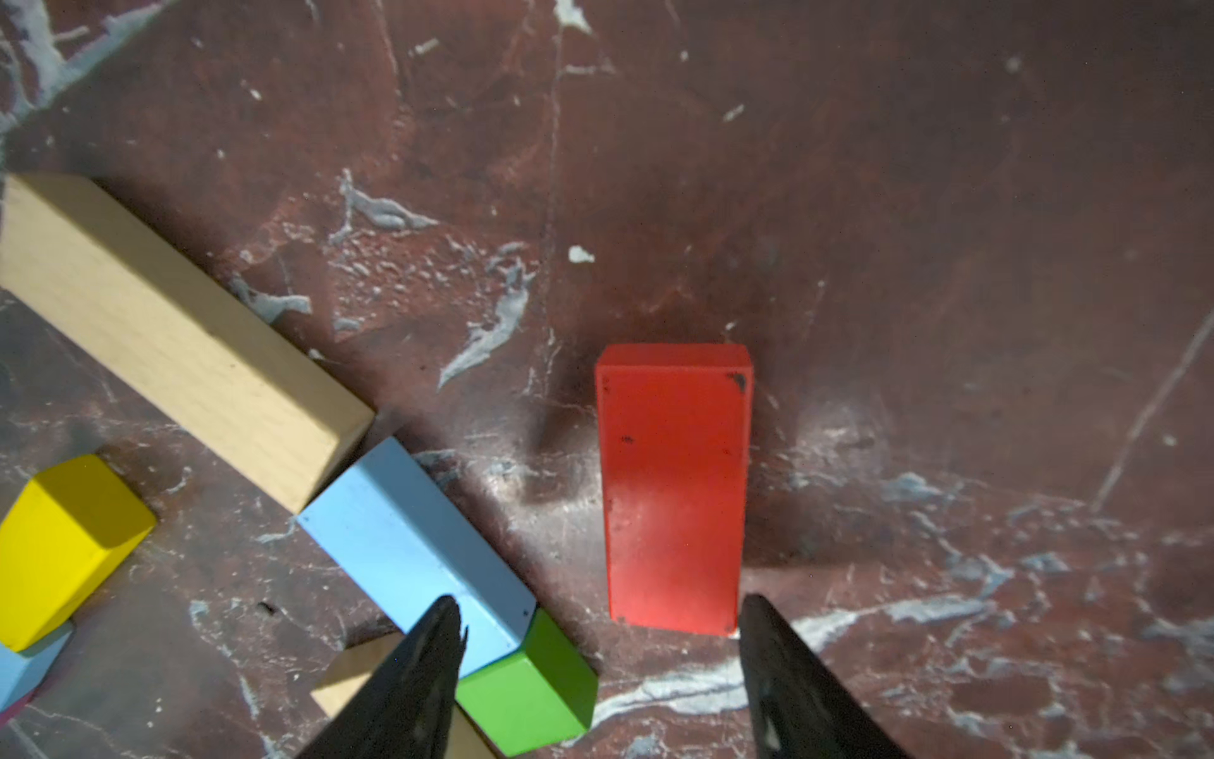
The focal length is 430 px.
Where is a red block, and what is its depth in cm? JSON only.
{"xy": [672, 391], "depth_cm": 8.0}
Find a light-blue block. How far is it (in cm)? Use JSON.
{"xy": [386, 523], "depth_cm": 10.5}
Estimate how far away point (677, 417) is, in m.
0.082
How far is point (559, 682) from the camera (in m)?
0.116
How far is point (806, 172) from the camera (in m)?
0.079
